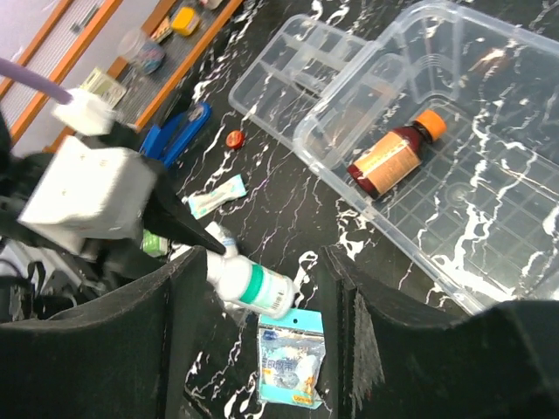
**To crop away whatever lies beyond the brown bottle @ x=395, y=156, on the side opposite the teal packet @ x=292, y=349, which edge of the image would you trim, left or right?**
right

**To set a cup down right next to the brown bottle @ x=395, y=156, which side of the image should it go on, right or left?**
right

